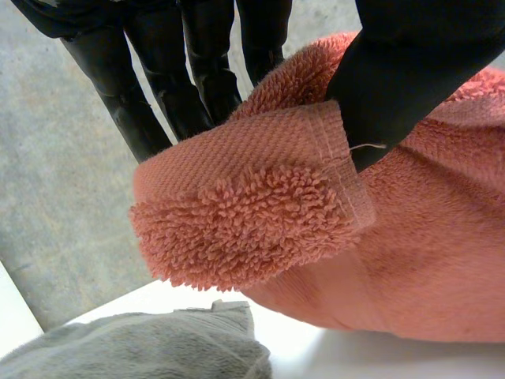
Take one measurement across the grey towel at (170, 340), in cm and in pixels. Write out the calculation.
True size ≈ 22.3 cm
Endpoints: (35, 340), (254, 340)
Apparent size = 254 − 35 = 219 px
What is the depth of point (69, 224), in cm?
59.9
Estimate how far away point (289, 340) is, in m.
0.330
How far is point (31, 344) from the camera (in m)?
0.305
